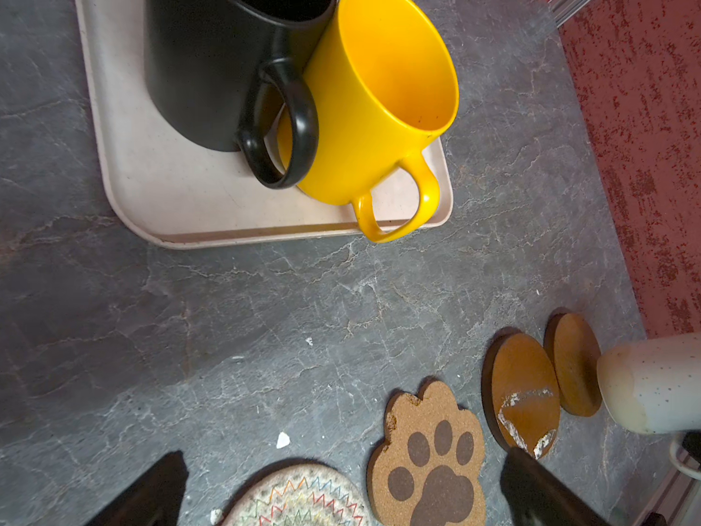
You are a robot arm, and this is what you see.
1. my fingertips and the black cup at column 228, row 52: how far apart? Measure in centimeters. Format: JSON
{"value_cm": 16.2}
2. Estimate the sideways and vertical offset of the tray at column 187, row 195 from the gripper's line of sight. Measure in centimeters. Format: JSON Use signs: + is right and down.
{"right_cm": -9.3, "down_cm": -4.4}
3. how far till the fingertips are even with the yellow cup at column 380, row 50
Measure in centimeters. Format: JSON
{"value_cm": 17.6}
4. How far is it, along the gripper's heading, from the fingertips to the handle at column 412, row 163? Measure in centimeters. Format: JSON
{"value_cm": 12.7}
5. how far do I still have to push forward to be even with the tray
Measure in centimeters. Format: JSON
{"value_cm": 13.7}
